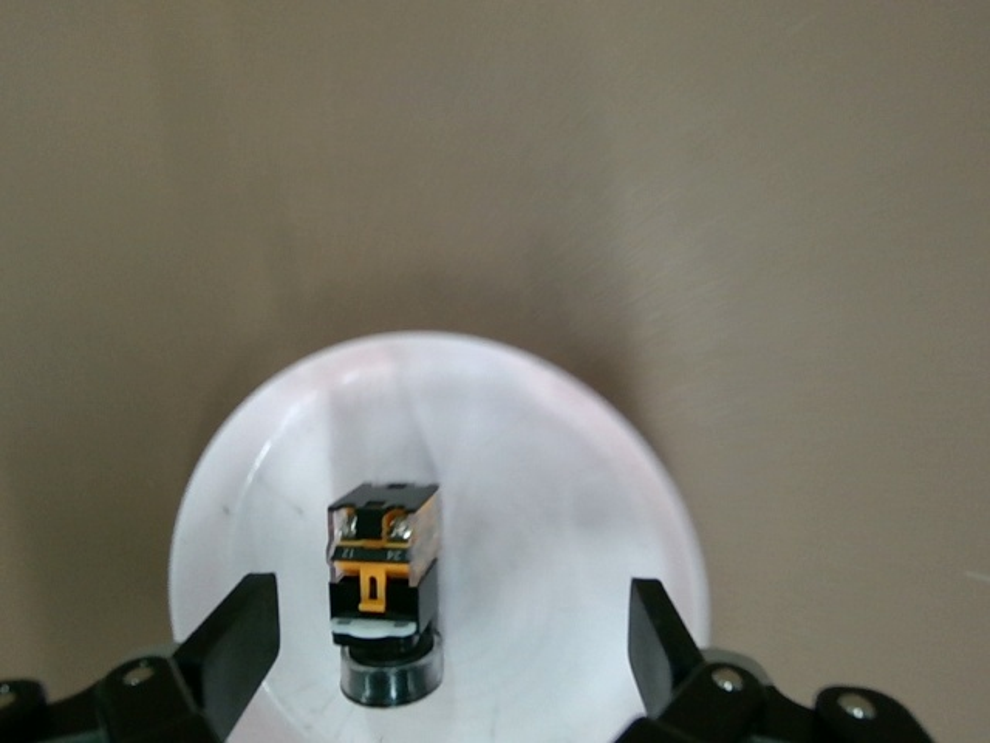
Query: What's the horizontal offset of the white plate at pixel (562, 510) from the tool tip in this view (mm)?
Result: 33 millimeters right
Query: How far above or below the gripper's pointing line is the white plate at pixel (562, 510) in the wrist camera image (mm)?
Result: 9 millimeters up
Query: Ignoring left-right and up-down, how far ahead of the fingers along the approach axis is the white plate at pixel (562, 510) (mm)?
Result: ~40 millimeters
